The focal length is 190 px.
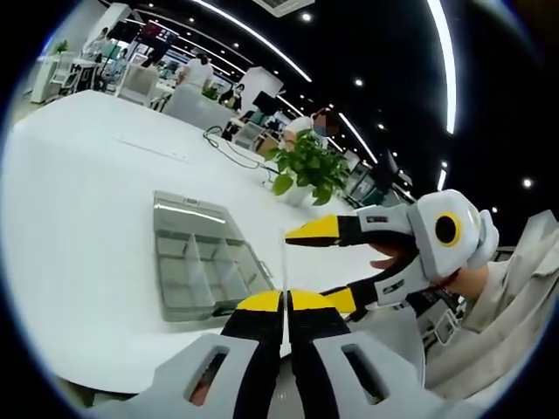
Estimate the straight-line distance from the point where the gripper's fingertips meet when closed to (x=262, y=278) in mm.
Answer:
162

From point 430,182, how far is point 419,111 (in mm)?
2633

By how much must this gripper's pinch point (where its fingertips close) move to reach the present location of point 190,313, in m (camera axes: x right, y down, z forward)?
(-0.105, 0.056, 0.042)

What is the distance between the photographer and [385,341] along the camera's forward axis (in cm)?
18.7

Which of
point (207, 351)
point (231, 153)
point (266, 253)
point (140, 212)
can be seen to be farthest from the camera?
point (231, 153)

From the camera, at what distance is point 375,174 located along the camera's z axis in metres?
1.88

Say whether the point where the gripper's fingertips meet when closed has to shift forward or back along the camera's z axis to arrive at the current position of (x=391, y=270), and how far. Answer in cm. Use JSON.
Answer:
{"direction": "forward", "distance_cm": 2.2}

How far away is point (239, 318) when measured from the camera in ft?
0.23

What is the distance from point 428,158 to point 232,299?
522.6cm

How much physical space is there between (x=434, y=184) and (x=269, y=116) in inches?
195.36

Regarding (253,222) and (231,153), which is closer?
(253,222)

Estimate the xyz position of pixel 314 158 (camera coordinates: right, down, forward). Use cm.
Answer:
(11.6, -19.6, 68.9)

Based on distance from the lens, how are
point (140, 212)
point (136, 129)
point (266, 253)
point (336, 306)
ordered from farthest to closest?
point (136, 129) > point (266, 253) > point (140, 212) > point (336, 306)

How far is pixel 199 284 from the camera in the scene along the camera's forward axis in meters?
0.20

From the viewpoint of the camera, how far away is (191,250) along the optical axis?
22.6cm

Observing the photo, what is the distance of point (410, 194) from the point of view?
5.04 metres

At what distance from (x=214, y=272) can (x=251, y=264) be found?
63mm

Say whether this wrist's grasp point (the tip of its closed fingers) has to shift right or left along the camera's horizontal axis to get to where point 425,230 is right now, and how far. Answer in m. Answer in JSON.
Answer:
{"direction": "right", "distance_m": 0.121}

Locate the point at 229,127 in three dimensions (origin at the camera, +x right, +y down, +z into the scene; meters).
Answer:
(-0.947, -1.401, 2.867)

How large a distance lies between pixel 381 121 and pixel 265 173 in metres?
4.45

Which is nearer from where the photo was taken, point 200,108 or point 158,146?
point 158,146

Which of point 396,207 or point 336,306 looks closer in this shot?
point 336,306

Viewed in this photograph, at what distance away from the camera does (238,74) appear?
468.6 centimetres

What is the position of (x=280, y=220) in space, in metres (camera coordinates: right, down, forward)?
(-0.011, 0.037, 0.595)

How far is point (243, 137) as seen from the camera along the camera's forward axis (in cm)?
288.4

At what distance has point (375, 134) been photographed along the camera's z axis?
469.5 cm

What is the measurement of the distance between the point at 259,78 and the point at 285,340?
6.06 meters
